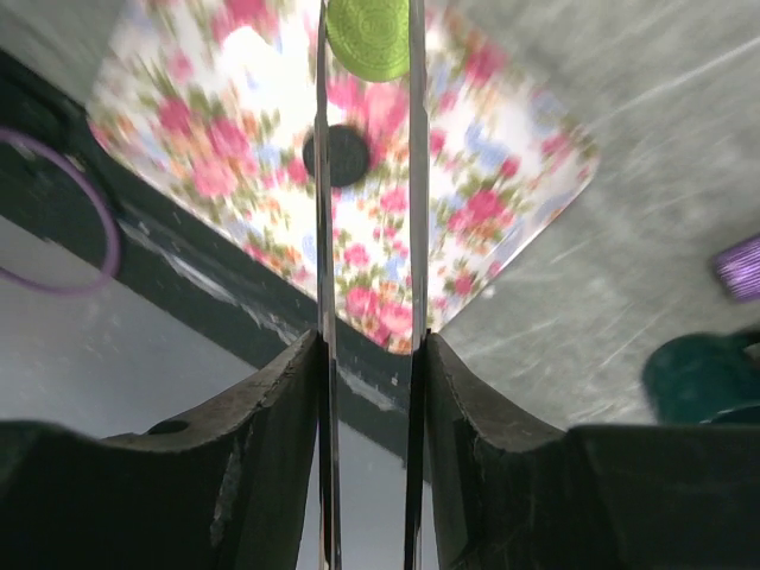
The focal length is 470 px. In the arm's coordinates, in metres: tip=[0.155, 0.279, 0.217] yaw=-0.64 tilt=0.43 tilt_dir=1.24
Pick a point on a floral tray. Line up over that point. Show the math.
Floral tray: at (499, 190)
Where the gripper would land: (424, 181)
Error right in the image ≈ 0.053 m
Error up in the image ≈ -0.006 m
Image right, in the arm's axes = (cos(yaw), sin(yaw)) = (cos(-0.64), sin(-0.64)) = (0.802, -0.597)
Image up, in the arm's axes = (-sin(yaw), cos(yaw)) = (0.597, 0.802)
Move = error right × image right + error up × image up = 0.053 × (0.802, -0.597) + (-0.006) × (0.597, 0.802) = (0.039, -0.036) m
Goal = tip + move = (0.155, 0.279) + (0.039, -0.036) = (0.194, 0.243) m
Distance to move = √(0.039² + (-0.036)²) = 0.053 m
Lined up before the move (within 0.02 m)? 0.053 ≥ 0.02, so no
